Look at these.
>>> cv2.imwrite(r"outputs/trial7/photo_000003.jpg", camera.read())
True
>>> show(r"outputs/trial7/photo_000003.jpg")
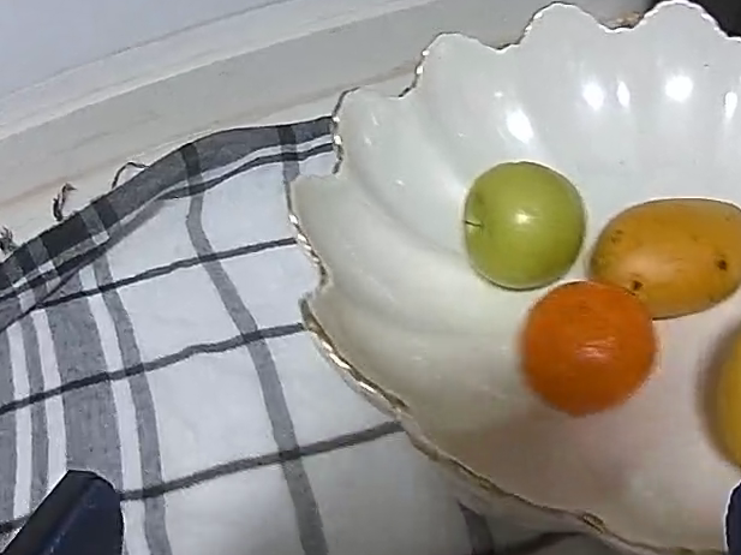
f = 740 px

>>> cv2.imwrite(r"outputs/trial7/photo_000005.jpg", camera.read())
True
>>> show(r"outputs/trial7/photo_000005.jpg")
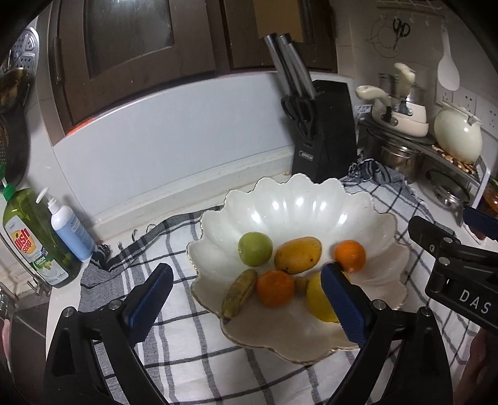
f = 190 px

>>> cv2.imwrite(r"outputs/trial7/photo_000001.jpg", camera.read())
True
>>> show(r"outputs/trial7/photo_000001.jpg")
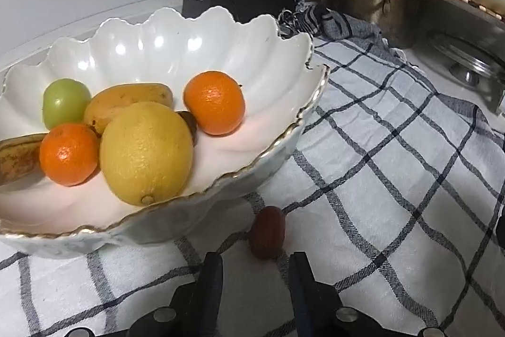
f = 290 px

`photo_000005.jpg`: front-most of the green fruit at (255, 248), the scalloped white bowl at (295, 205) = green fruit
